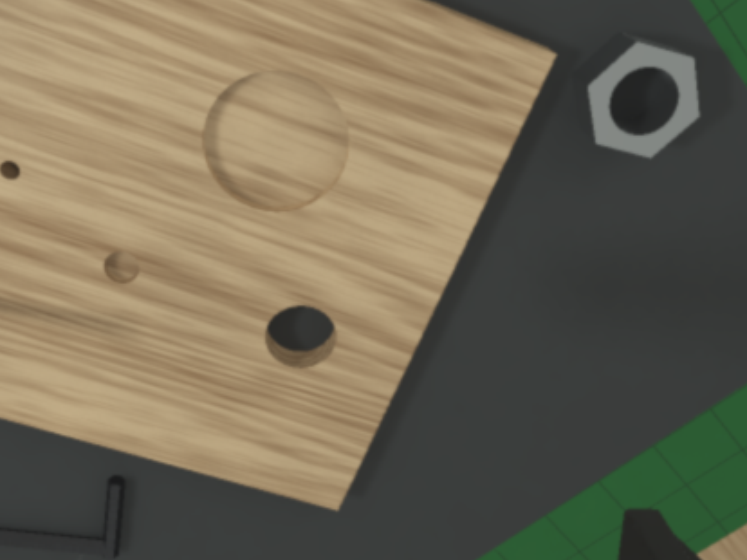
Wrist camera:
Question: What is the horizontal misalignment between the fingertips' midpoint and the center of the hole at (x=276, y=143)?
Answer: ~22 mm

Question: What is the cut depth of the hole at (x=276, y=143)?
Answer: ~4 mm

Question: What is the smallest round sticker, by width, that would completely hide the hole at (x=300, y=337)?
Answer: ~20 mm

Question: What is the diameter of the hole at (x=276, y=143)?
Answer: ~36 mm

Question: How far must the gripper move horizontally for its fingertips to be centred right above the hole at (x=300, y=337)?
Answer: ~34 mm

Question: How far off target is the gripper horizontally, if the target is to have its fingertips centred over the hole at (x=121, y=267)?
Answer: ~40 mm

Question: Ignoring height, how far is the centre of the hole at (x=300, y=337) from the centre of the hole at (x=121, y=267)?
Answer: ~52 mm

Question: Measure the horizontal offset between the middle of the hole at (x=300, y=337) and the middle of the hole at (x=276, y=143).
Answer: ~56 mm

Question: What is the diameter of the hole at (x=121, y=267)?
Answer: ~9 mm

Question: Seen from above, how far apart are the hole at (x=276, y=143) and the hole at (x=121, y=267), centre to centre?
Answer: ~53 mm

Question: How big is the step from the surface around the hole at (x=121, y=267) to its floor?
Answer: ~3 mm

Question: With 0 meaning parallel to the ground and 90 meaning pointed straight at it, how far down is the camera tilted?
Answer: ~64 deg

